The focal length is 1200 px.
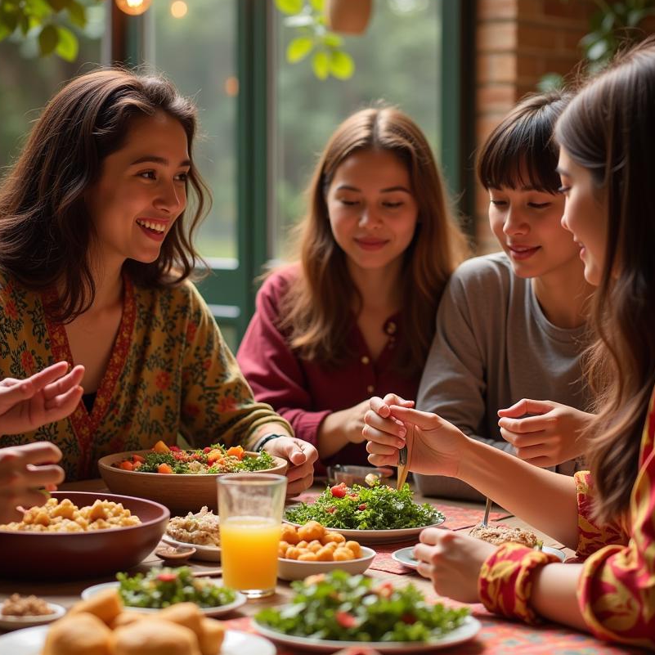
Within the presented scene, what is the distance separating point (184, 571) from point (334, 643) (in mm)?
216

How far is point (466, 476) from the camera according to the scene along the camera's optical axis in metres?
1.90

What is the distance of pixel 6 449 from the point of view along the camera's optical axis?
4.97ft

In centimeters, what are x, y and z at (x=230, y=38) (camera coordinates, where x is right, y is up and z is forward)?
(-40, 119, 495)

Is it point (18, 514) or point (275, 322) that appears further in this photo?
point (275, 322)

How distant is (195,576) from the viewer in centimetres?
164

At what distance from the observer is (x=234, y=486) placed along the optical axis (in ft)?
5.00

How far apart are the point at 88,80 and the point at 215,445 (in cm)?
76

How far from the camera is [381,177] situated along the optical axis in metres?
2.74

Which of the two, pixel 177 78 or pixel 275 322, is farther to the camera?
pixel 177 78

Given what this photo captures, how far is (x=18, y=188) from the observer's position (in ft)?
7.62

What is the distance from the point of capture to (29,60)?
1088cm

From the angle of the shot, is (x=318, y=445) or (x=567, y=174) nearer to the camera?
(x=567, y=174)

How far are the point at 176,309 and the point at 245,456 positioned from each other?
46cm

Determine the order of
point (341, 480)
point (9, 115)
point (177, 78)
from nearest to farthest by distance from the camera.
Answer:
point (341, 480) → point (177, 78) → point (9, 115)

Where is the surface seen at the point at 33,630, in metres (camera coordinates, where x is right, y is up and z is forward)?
(-0.33, -0.34, 1.33)

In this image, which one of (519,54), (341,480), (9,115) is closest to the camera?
(341,480)

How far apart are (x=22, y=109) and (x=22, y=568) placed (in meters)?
10.1

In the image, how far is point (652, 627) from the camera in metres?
1.36

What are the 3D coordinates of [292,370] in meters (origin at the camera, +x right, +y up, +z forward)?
(-0.08, -0.10, 2.80)

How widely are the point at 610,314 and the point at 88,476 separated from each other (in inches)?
44.5

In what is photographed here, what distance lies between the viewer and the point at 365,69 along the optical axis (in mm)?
5118

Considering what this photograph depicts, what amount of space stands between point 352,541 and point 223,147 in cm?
352
